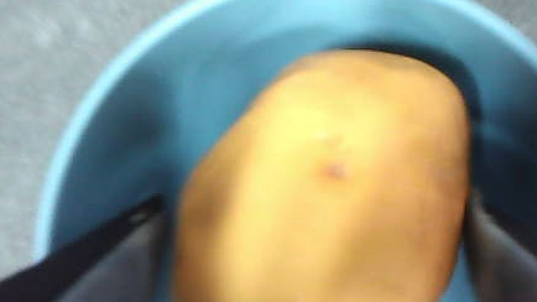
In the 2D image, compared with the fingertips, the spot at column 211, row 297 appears lower.
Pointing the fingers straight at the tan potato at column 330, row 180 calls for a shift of 0.1 inches to the right and 0.8 inches up.
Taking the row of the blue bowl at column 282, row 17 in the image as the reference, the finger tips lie below it.
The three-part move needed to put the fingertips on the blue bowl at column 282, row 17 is 0.3 inches to the left, 1.7 inches up and 0.8 inches forward.
